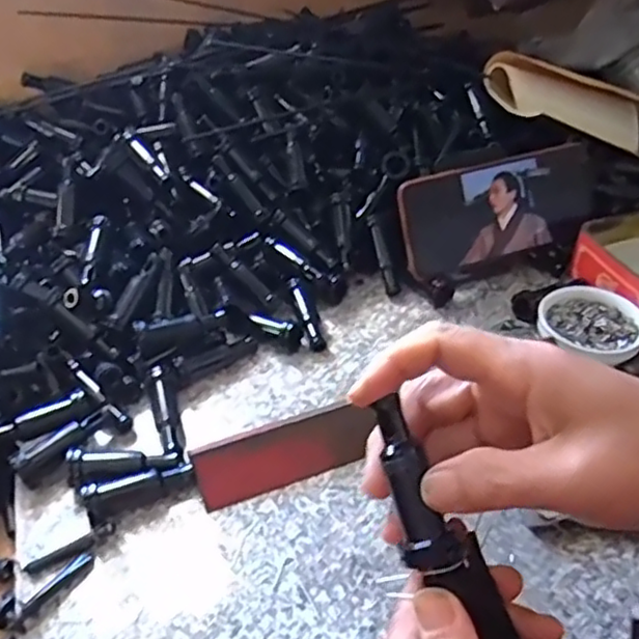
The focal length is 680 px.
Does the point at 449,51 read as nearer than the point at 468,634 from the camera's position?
No

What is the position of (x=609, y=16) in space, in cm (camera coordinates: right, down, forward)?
(30.9, -32.4, 73.3)

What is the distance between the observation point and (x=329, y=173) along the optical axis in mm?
612

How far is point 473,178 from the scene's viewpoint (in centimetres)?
53.8

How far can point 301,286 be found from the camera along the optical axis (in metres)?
0.55

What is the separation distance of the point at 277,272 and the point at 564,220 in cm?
24.7

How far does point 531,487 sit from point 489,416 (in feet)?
0.13

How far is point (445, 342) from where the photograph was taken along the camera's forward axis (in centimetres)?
25.6

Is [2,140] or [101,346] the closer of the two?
[101,346]

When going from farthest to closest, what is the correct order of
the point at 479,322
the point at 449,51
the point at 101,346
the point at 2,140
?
the point at 449,51 > the point at 2,140 > the point at 479,322 > the point at 101,346

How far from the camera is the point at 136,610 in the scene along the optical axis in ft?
1.18

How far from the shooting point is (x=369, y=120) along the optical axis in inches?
23.65

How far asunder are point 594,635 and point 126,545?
0.26 m

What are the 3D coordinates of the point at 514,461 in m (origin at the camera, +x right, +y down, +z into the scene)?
(0.069, 0.050, 0.243)

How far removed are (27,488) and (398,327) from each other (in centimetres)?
28.9

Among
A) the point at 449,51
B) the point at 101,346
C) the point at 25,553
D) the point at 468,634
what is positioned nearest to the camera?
the point at 468,634

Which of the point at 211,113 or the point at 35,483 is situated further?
the point at 211,113

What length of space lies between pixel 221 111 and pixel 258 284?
0.595 ft

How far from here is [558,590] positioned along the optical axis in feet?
1.20

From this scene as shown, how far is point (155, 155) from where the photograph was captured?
573mm

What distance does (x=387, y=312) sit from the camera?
0.55 meters

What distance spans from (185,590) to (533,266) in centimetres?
39.4

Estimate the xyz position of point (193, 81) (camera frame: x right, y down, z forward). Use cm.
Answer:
(-11.7, -22.1, 63.0)
